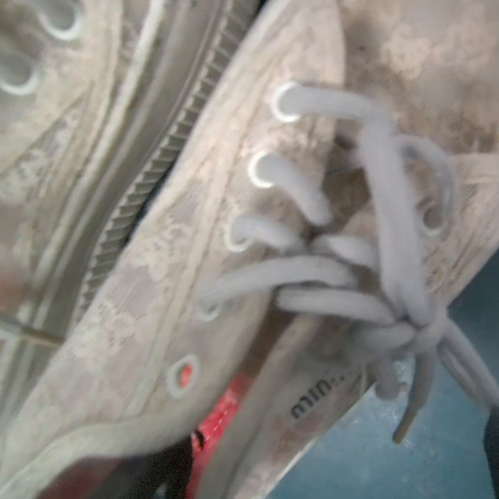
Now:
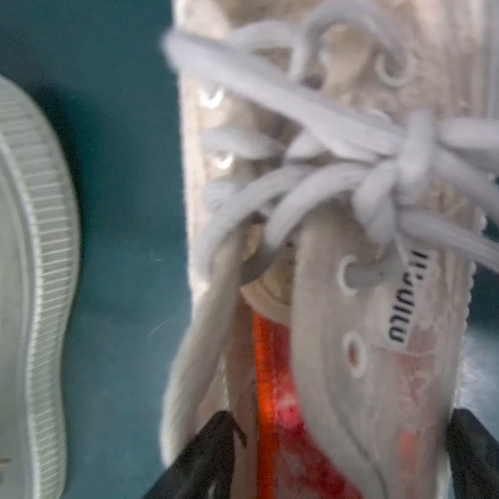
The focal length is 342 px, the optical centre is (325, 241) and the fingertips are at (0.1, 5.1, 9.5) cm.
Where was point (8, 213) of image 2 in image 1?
out of view
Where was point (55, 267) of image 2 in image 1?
[215, 77]
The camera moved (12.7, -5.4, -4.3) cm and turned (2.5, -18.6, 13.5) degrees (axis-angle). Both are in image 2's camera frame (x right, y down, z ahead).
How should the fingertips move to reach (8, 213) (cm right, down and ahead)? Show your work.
In image 1: out of view, so can't triangulate
Estimated depth ~ 15.0 cm
Right of the camera = (x - centre x) * depth / focal length = (8 - 325) * 15.0 / 342 = -13.9 cm
Down from the camera = (y - centre y) * depth / focal length = (213 - 241) * 15.0 / 342 = -1.2 cm
From the fingertips = (right, down, depth) - fingertips = (-13.9, -1.2, 15.0) - (0.1, 5.1, 9.5) = (-14.0, -6.3, 5.5) cm
Between the fingers? no
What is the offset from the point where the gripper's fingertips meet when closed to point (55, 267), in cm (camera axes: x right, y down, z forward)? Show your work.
In image 1: (215, 77)
Lens distortion: small
Without the rotation = (215, 77) rotated by (-2.5, 18.6, -13.5) degrees = (299, 120)
Disparity in x = 299 - 55 = 244 px
Pixels from centre = 299 - 325 = -26 px
Depth = (focal length * move right - pixels from centre * move ahead) / disparity = (342 * 12.7 - (-26) * (-4.3)) / 244 = (4343.4 - 111.8) / 244 = 4231.6 / 244 = 17.3 cm
Right of the camera = (x - centre x) * depth / focal length = (55 - 325) * 17.3 / 342 = -13.7 cm
Down from the camera = (y - centre y) * depth / focal length = (267 - 241) * 17.3 / 342 = 1.3 cm
From the fingertips = (right, down, depth) - fingertips = (-13.7, 1.3, 17.3) - (0.1, 5.1, 9.5) = (-13.8, -3.8, 7.8) cm
Between the fingers? no
